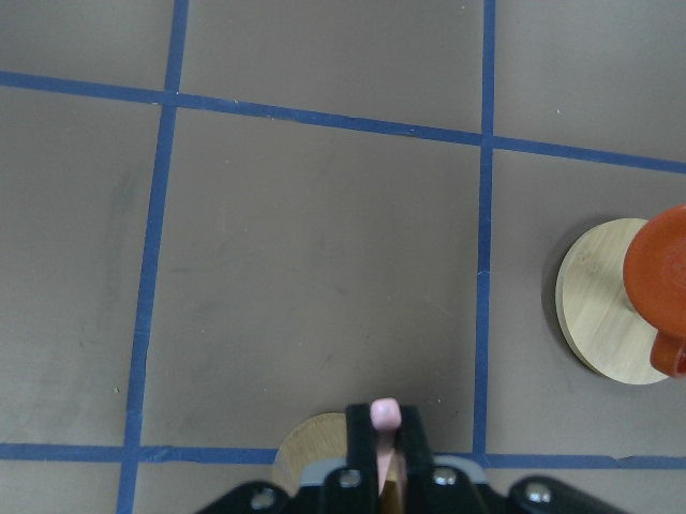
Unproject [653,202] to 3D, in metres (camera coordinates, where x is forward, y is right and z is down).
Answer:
(0.407, 0.252, -0.044)

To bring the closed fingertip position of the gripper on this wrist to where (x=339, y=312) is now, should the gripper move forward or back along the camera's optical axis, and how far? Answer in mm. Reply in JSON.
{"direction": "forward", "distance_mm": 192}

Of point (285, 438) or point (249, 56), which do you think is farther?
point (249, 56)

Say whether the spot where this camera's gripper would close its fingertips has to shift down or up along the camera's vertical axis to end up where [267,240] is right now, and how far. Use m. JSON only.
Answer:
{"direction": "up", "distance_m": 0.069}

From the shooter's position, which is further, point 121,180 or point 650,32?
point 650,32

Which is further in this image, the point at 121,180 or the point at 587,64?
the point at 587,64

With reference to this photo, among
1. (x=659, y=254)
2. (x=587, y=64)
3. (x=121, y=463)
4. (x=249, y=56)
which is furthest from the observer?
(x=587, y=64)

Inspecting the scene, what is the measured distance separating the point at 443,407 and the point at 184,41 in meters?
0.320

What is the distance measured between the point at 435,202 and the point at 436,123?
6.2cm

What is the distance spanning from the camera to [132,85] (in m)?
0.344

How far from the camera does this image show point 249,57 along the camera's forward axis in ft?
1.183

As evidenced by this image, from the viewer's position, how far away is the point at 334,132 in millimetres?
366

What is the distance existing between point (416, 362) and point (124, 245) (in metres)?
0.216

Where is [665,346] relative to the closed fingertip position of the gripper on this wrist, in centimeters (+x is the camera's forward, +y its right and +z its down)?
(9.0, 14.9, -1.3)

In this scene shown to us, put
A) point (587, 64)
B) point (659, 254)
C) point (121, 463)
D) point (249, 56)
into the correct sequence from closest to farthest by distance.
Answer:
point (659, 254) → point (121, 463) → point (249, 56) → point (587, 64)

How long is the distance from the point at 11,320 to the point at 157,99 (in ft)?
0.569

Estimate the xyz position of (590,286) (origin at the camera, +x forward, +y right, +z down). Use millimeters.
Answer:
(374, 184, 22)

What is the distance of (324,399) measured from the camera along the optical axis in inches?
13.54

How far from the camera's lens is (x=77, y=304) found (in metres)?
0.323

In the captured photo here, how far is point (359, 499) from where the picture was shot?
0.106m

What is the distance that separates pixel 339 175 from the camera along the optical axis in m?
0.363

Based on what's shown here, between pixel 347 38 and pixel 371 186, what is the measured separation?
11.5cm

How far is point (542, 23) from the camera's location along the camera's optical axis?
407mm

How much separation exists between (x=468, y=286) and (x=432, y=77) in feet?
0.534

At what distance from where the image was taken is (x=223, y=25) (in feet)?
1.180

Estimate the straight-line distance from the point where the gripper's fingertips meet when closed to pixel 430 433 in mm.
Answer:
211

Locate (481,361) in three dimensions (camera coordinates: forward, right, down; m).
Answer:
(0.367, 0.100, 0.077)
